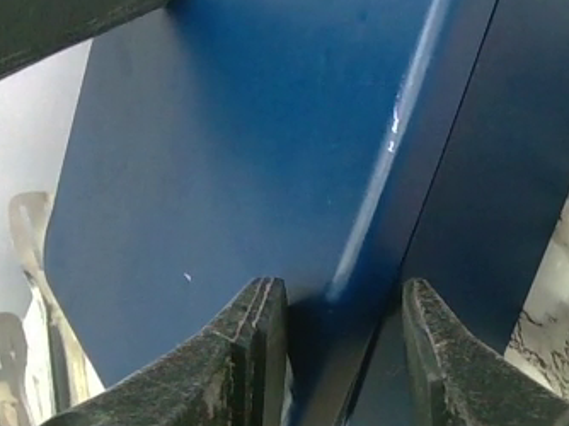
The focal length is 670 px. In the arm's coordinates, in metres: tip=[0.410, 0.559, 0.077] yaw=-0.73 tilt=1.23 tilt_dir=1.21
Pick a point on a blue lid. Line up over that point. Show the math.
Blue lid: pixel (263, 121)
Spot straight below the gripper: (347, 295)
Gap right in the image ≈ -0.022 m
Gap up in the image ≈ 0.045 m
Image right, in the arm's axes = (cos(yaw), sin(yaw)) = (cos(-0.73), sin(-0.73)) = (0.745, -0.667)
Image up, in the arm's axes = (-sin(yaw), cos(yaw)) = (0.667, 0.745)
Move = gap right · image right + gap up · image up = -0.022 · (0.745, -0.667) + 0.045 · (0.667, 0.745) = (0.014, 0.048) m
New position = tip + move = (0.410, 0.559) + (0.014, 0.048) = (0.424, 0.607) m
Length of the move = √(0.014² + 0.048²) = 0.050 m
Lined up before the move (within 0.02 m)? 0.050 ≥ 0.02, so no
